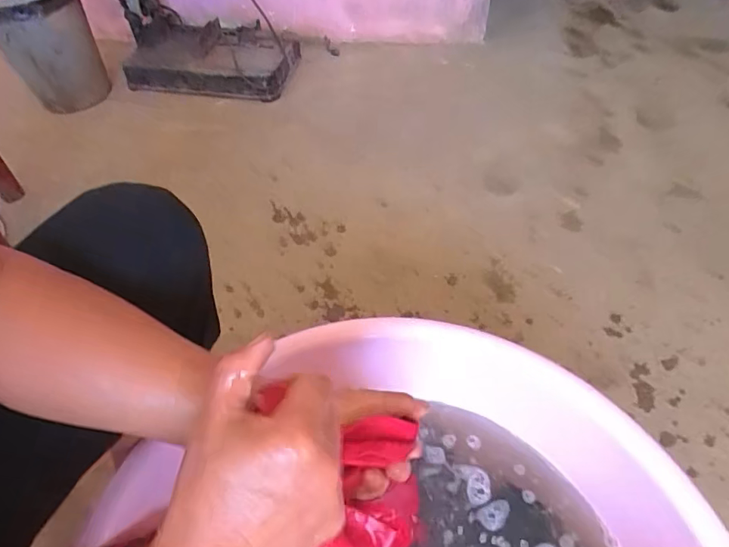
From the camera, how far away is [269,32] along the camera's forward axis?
121.7cm

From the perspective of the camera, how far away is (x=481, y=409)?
0.597 meters

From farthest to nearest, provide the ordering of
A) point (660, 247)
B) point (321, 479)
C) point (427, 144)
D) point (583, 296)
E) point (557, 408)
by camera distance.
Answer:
point (427, 144) > point (660, 247) > point (583, 296) > point (557, 408) > point (321, 479)

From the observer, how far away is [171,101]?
1.255m

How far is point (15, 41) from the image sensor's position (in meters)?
1.027

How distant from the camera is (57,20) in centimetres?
107.9

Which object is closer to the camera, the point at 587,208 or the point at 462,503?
the point at 462,503

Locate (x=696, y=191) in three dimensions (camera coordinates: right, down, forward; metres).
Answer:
(0.687, -0.172, 1.045)

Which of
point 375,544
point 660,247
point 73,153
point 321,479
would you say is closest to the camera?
point 321,479

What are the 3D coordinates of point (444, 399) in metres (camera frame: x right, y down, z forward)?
(0.098, 0.156, 0.614)

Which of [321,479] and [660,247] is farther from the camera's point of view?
[660,247]

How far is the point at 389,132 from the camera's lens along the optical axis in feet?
3.788

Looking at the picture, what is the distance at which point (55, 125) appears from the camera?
4.634ft

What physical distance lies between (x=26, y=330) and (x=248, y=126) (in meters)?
1.035

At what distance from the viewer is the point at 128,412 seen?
0.308 meters

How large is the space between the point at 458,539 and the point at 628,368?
1.344ft

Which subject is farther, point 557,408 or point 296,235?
point 296,235

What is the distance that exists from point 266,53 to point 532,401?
1.064m

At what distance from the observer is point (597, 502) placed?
21.11 inches

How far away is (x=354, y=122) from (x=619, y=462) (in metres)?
0.919

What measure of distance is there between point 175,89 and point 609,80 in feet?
3.655

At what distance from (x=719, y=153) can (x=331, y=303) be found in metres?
0.922

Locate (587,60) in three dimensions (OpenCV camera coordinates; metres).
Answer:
(0.600, -0.576, 1.344)
